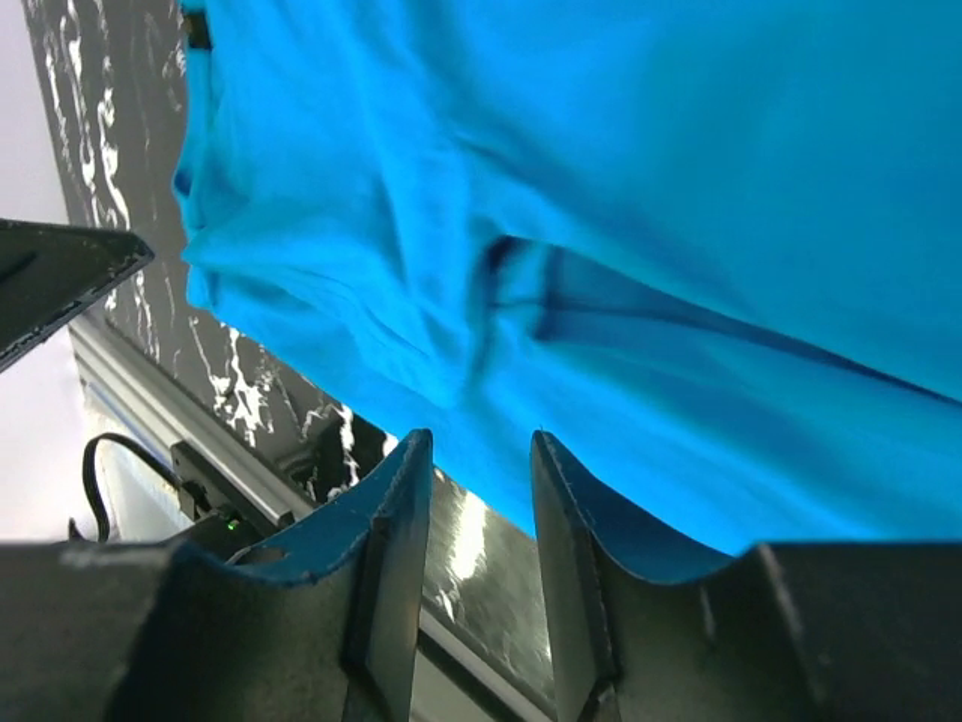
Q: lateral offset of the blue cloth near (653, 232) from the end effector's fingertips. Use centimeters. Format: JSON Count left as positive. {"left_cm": -4.5}
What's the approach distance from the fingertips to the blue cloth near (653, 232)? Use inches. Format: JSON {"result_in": 1.8}
